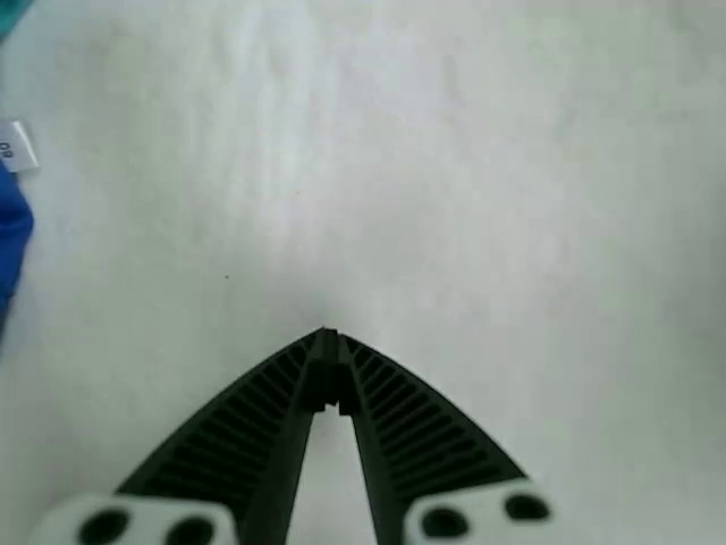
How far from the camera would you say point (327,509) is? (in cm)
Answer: roughly 13.9 cm
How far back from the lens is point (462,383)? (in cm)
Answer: roughly 13.4 cm
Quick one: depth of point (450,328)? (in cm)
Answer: roughly 13.4 cm
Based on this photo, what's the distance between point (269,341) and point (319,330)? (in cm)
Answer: roughly 1.9 cm
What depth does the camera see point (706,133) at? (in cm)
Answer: roughly 12.5 cm
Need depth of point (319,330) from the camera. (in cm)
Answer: roughly 12.9 cm
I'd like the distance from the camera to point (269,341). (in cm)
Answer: roughly 14.1 cm
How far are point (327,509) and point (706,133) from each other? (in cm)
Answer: roughly 13.6 cm
